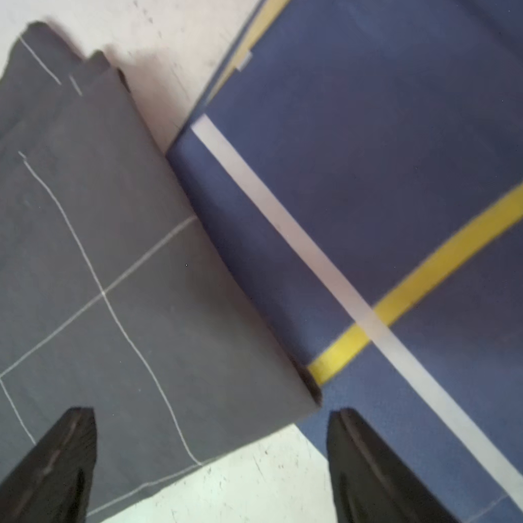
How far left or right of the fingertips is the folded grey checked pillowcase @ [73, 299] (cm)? Just about 8.0 centimeters to the left.
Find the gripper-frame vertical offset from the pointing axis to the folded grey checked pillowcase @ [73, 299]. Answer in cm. It's 2.3 centimeters down.
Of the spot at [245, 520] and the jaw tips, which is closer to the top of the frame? The jaw tips are nearer the top of the frame than the spot at [245, 520].
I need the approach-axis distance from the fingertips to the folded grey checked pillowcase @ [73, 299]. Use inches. I'd say 3.4 inches.
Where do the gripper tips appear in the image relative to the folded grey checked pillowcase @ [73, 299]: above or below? The gripper tips appear below the folded grey checked pillowcase @ [73, 299] in the image.
